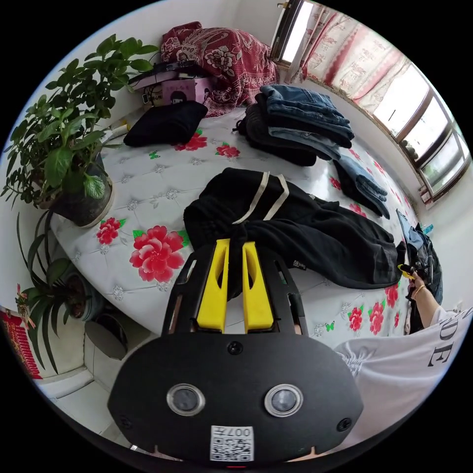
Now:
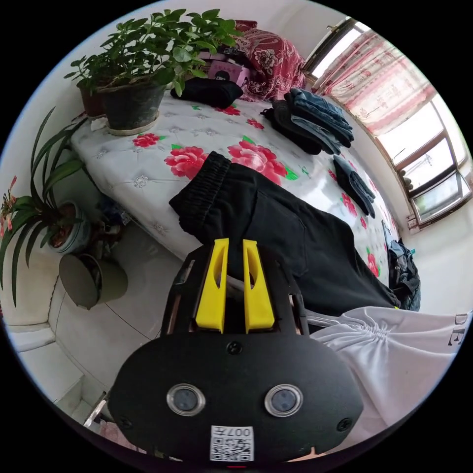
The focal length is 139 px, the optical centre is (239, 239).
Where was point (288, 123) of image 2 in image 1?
[267, 138]
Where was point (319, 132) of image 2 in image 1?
[308, 139]
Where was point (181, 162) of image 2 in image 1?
[146, 258]
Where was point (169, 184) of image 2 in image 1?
[142, 293]
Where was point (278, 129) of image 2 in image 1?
[257, 147]
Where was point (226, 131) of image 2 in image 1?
[191, 182]
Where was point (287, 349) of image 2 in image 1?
on the gripper
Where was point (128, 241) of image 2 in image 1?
hidden
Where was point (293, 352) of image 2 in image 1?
on the gripper
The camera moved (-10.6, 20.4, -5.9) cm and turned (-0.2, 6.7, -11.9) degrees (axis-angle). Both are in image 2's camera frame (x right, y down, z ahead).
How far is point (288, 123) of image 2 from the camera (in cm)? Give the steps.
In image 1: (267, 138)
Lens distortion: too large to triangulate
Estimated depth ≈ 50.2 cm
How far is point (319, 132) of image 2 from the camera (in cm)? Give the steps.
In image 1: (308, 139)
Lens distortion: too large to triangulate
Estimated depth ≈ 49.0 cm
